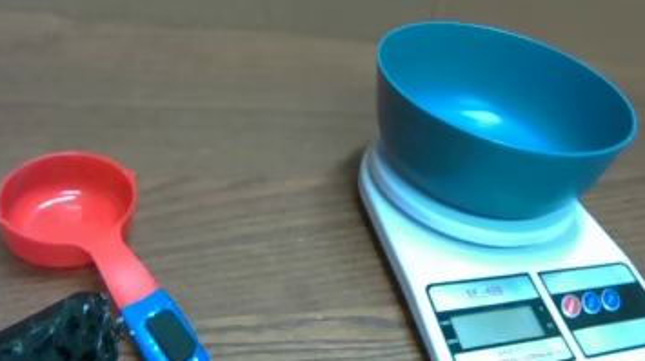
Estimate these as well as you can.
Identify the direction, left or right, in which the white scale at [540, 318] must move to be horizontally centred in the picture. Answer: left
Which way, up or down in the image, would the white scale at [540, 318] have to slide to end up at the blue bowl at [504, 120]? Answer: up
Is the blue bowl at [504, 120] skinnier than 7 centimeters? Answer yes or no. Answer: No.
